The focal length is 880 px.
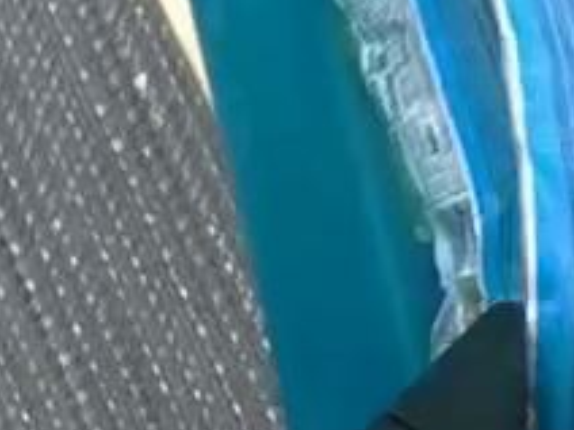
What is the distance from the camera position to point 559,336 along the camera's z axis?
9.7cm

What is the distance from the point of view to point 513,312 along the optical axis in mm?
98

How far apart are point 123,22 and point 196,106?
31 millimetres

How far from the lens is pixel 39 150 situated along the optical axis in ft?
0.82

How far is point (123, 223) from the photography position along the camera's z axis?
0.24 metres

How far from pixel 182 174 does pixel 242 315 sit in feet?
0.13

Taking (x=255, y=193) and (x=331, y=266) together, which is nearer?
(x=255, y=193)

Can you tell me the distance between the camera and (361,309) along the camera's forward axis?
0.19 m

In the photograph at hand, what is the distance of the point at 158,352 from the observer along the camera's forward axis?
0.23m

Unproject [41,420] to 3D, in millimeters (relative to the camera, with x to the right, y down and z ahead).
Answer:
(-59, 51, 241)

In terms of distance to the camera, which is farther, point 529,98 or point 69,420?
point 69,420

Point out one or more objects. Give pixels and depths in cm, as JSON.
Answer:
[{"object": "blue-green wrapped bar", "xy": [402, 101], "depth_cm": 19.1}]

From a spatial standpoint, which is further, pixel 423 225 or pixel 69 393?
pixel 69 393

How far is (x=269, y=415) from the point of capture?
22.2 centimetres

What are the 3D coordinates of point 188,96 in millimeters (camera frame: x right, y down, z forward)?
(-24, -31, 237)

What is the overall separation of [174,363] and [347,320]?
6.5 centimetres

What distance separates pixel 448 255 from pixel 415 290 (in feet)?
0.08

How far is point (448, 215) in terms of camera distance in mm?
186
